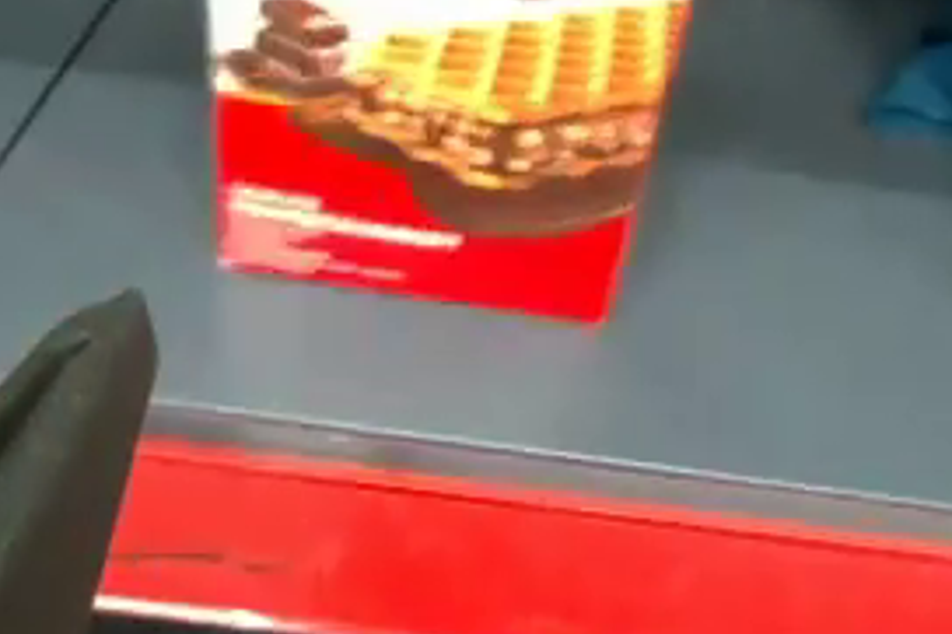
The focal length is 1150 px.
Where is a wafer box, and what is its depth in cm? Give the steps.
Pixel: (453, 26)
Edges: (208, 31), (684, 31)
Apparent size = 684 - 208 = 476 px
Physical size ≈ 9.8 cm
Distance = focal length * physical size / apparent size = 1150 * 9.8 / 476 = 23.7 cm
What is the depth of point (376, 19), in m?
0.233
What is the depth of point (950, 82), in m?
0.384
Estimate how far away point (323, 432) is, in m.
0.247
